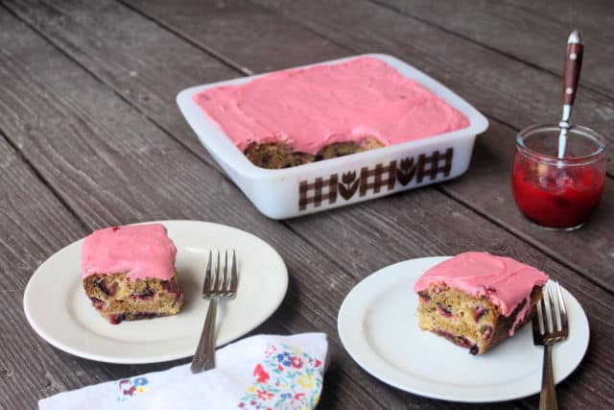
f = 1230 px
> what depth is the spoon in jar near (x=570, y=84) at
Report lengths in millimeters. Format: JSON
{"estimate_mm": 963}
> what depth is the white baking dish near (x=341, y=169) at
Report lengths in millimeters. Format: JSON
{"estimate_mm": 992}
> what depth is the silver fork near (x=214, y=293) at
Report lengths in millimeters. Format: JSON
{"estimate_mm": 883}
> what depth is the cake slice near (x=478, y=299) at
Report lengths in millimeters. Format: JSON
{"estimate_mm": 821}
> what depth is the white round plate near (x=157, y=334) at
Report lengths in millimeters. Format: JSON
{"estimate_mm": 850}
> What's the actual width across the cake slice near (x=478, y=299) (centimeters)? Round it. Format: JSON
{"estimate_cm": 7}
